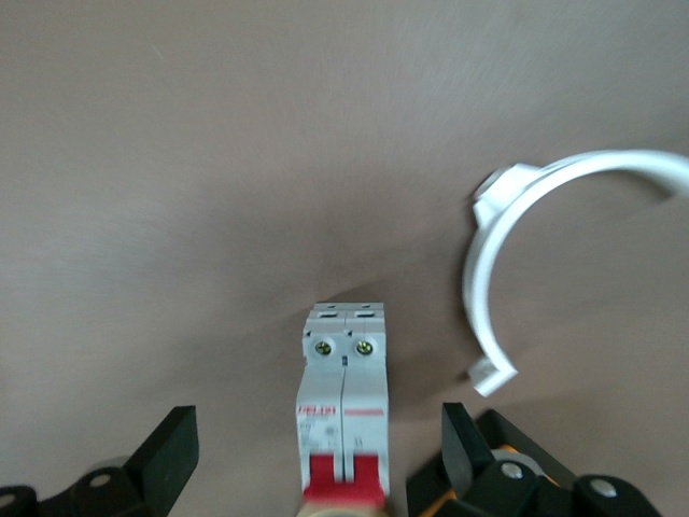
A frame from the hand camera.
Q1. Estimate how far from the lens the circuit breaker near x=342, y=409 is.
A1. 0.164 m

Q2. Where along the depth axis is the spot at x=96, y=232, counting from the camera?
A2. 0.218 m

Q3. Can you tell if the spot at x=52, y=112 is closer to the camera than the spot at x=194, y=383? True or false?
A3. true

Q4. need distance the spot at x=96, y=232 to the circuit breaker near x=342, y=409
A4. 0.159 m

Q5. Work out which of the spot at x=465, y=377 and the spot at x=322, y=101 is closer to the camera.
A5. the spot at x=322, y=101

Q6. camera to the spot at x=149, y=191 distance pls
A6. 0.210 m

